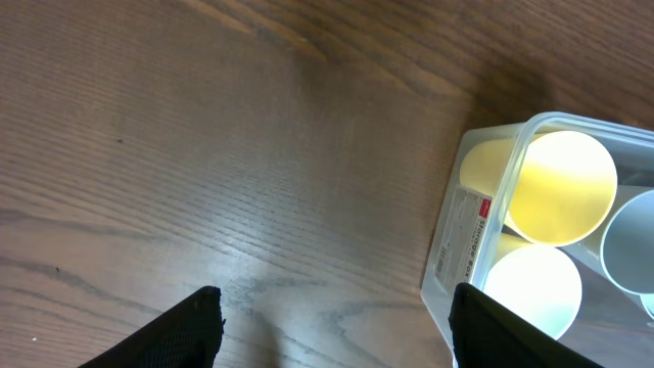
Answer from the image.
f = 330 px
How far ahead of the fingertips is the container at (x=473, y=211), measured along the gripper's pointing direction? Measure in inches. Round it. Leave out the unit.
5
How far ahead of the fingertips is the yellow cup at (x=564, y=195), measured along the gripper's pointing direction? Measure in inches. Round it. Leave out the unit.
5
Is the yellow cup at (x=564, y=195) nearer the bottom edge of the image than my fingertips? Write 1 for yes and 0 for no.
0
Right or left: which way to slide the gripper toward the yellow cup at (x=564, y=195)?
right
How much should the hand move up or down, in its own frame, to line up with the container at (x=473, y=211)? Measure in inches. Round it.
down: 2
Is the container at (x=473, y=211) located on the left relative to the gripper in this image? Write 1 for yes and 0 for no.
0
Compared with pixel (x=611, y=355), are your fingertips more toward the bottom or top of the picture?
top
